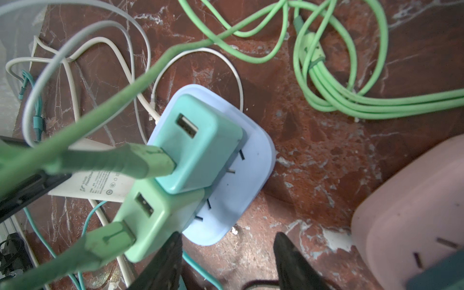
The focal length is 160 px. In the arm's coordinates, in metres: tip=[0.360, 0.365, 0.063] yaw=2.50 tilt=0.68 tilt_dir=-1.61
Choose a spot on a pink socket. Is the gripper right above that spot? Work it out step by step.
Pink socket: at (414, 213)
Going straight down, the gripper lands at: (236, 226)
Offset right in the picture ≈ 0.090 m
Offset up in the picture ≈ 0.018 m
Picture right, in the arm's axes = (cos(yaw), sin(yaw)) = (cos(2.50), sin(2.50)) = (-0.801, 0.598)
Picture up, in the arm's axes = (-sin(yaw), cos(yaw)) = (-0.598, -0.801)
Move = offset right × picture right + offset up × picture up = 0.090 × (-0.801, 0.598) + 0.018 × (-0.598, -0.801) = (-0.083, 0.039) m
Goal = tip + move = (0.360, 0.365) + (-0.083, 0.039) = (0.277, 0.404) m
Length of the move = √((-0.083)² + 0.039²) = 0.092 m
Lined up (within 0.02 m)? 0.092 ≥ 0.02, so no
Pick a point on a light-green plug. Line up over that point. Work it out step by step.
Light-green plug: at (161, 218)
Going straight down, the gripper lands at: (236, 226)
Offset right in the picture ≈ -0.019 m
Offset up in the picture ≈ 0.017 m
Picture right, in the arm's axes = (cos(yaw), sin(yaw)) = (cos(2.50), sin(2.50)) = (-0.801, 0.598)
Picture up, in the arm's axes = (-sin(yaw), cos(yaw)) = (-0.598, -0.801)
Move = offset right × picture right + offset up × picture up = -0.019 × (-0.801, 0.598) + 0.017 × (-0.598, -0.801) = (0.005, -0.025) m
Goal = tip + move = (0.360, 0.365) + (0.005, -0.025) = (0.365, 0.340) m
Length of the move = √(0.005² + (-0.025)²) = 0.025 m
Lined up already (within 0.02 m)? 0.025 ≥ 0.02, so no
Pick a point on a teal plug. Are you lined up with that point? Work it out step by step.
Teal plug: at (198, 145)
Going straight down, the gripper lands at: (236, 226)
Offset right in the picture ≈ 0.002 m
Offset up in the picture ≈ 0.048 m
Picture right, in the arm's axes = (cos(yaw), sin(yaw)) = (cos(2.50), sin(2.50)) = (-0.801, 0.598)
Picture up, in the arm's axes = (-sin(yaw), cos(yaw)) = (-0.598, -0.801)
Move = offset right × picture right + offset up × picture up = 0.002 × (-0.801, 0.598) + 0.048 × (-0.598, -0.801) = (-0.030, -0.037) m
Goal = tip + move = (0.360, 0.365) + (-0.030, -0.037) = (0.330, 0.328) m
Length of the move = √((-0.030)² + (-0.037)²) = 0.048 m
Lined up (within 0.02 m)? 0.048 ≥ 0.02, so no
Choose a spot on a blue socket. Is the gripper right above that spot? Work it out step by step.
Blue socket: at (241, 180)
Going straight down, the gripper lands at: (236, 226)
Offset right in the picture ≈ 0.004 m
Offset up in the picture ≈ 0.029 m
Picture right, in the arm's axes = (cos(yaw), sin(yaw)) = (cos(2.50), sin(2.50)) = (-0.801, 0.598)
Picture up, in the arm's axes = (-sin(yaw), cos(yaw)) = (-0.598, -0.801)
Move = offset right × picture right + offset up × picture up = 0.004 × (-0.801, 0.598) + 0.029 × (-0.598, -0.801) = (-0.021, -0.021) m
Goal = tip + move = (0.360, 0.365) + (-0.021, -0.021) = (0.339, 0.344) m
Length of the move = √((-0.021)² + (-0.021)²) = 0.030 m
Lined up (within 0.02 m)? 0.030 ≥ 0.02, so no
